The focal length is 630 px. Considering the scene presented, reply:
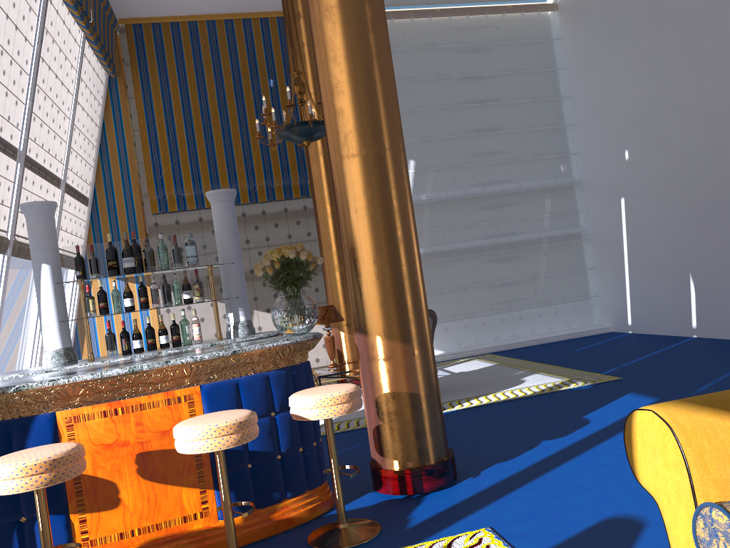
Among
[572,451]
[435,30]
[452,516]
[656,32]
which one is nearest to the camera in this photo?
[452,516]

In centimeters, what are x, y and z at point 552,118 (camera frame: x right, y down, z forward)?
(300, -279, 1091)

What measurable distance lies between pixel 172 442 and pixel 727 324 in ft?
24.1

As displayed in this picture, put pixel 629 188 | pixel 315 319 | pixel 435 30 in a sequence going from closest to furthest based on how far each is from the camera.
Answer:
pixel 315 319 < pixel 629 188 < pixel 435 30

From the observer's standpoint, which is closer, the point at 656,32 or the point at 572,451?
the point at 572,451

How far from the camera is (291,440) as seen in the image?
12.0 ft

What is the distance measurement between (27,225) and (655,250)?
8181mm

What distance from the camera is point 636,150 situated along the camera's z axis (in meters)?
9.43

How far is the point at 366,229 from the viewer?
3874mm

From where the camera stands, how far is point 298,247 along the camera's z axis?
378 centimetres

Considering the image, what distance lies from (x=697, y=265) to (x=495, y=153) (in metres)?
3.71

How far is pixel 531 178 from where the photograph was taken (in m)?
10.8

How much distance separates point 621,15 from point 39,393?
30.5 ft

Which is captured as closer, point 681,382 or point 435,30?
point 681,382

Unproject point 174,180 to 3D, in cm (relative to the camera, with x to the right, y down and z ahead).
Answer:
(-310, -151, 959)

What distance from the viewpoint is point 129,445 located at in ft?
10.6

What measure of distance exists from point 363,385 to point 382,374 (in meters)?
0.19

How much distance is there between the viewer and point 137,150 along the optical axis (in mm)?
9636

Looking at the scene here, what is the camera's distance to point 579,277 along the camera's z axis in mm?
10899

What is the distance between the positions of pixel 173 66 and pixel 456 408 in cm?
689

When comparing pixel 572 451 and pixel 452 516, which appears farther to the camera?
pixel 572 451

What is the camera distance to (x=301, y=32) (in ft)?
27.6

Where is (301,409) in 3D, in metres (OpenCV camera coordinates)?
(-0.39, 0.66, 3.25)
